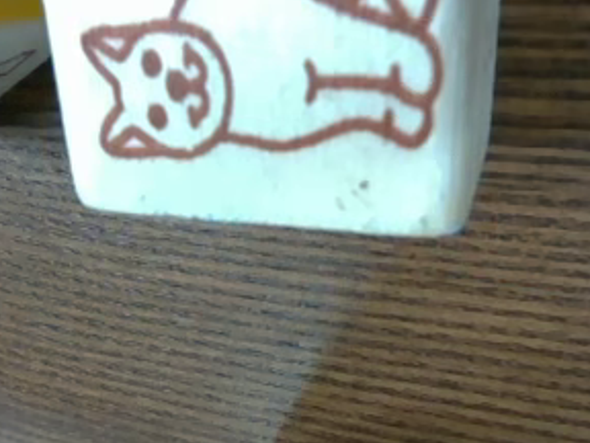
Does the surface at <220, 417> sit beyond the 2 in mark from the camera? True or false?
true
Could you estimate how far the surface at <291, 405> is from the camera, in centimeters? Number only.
9.2
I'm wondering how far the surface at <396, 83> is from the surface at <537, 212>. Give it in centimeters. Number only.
3.8
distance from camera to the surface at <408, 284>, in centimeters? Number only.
8.0
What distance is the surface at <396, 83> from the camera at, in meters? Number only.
0.042
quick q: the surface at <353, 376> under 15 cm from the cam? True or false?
true
